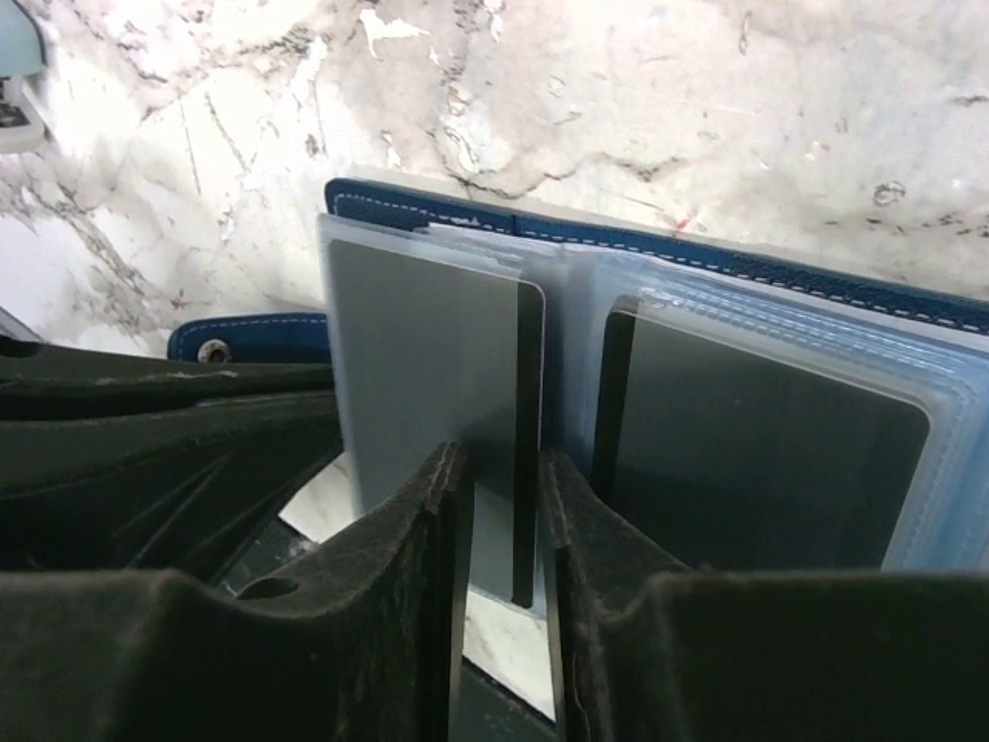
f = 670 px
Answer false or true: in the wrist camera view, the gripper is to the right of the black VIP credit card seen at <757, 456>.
False.

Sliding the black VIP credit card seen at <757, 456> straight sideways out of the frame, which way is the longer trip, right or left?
Left.

